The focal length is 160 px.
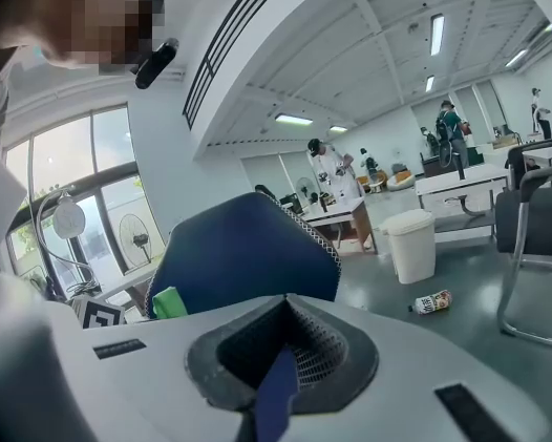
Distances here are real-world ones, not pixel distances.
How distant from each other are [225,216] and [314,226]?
143.6 cm

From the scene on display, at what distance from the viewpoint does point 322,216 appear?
1.57 m

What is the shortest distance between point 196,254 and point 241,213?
0.474ft

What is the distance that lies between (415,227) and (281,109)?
331.2 cm

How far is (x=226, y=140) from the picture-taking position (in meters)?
3.68

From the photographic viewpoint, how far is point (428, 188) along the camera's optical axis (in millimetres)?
877

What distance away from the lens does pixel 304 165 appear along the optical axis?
5813mm

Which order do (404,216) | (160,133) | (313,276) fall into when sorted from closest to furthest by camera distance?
(313,276) < (404,216) < (160,133)

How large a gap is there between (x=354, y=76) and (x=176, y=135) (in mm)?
4150

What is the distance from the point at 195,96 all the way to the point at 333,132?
14.813 ft

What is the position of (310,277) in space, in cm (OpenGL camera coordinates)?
(6.4, -10.8, -28.9)

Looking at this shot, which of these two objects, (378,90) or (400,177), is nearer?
(378,90)

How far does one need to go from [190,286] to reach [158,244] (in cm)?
355.6

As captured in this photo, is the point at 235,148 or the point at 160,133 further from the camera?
the point at 235,148

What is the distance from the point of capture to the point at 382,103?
12.372ft

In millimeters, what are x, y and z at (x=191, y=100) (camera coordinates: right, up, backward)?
(-1923, 2666, -2814)

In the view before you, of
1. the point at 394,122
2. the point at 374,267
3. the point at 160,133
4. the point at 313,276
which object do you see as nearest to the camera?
the point at 313,276

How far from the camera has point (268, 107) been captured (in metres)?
2.91

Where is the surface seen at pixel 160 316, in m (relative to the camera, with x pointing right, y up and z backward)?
(-0.230, -0.188, -0.250)

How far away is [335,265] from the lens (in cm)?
27.7

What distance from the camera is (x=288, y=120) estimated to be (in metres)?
3.05

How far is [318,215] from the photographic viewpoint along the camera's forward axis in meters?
1.64

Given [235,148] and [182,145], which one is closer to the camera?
[182,145]
